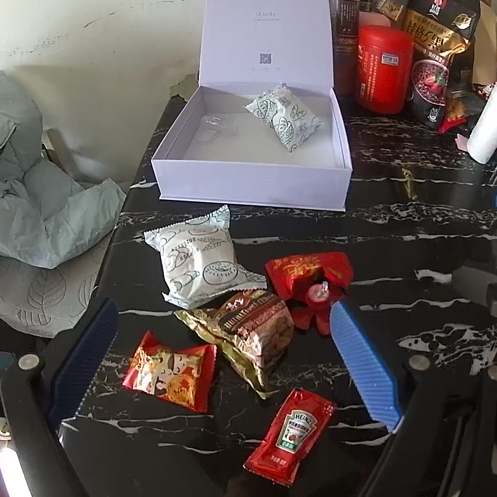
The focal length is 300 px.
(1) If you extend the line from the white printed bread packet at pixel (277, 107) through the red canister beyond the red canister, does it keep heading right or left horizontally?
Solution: Right.
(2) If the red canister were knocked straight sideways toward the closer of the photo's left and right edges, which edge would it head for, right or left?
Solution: Right.
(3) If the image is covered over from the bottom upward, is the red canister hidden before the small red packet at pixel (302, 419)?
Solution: No.
